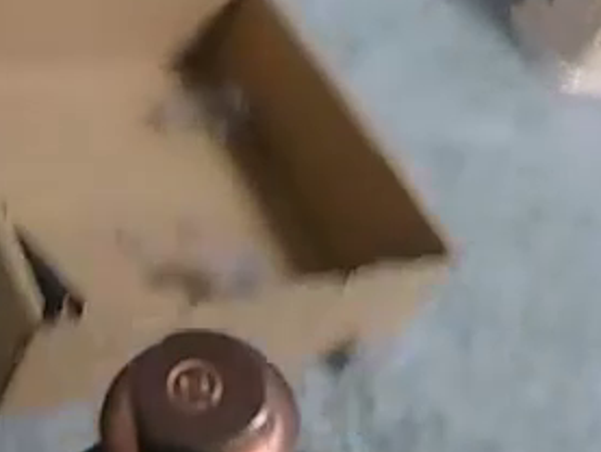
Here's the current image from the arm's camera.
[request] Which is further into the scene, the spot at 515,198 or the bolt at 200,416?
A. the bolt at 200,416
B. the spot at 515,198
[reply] B.
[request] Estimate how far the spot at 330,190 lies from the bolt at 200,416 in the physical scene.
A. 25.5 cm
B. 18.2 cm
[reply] A.
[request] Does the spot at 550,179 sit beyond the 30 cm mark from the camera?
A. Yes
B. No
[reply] A.
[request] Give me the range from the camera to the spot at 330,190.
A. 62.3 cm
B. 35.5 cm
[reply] B.
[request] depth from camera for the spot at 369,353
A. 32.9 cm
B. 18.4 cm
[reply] A.
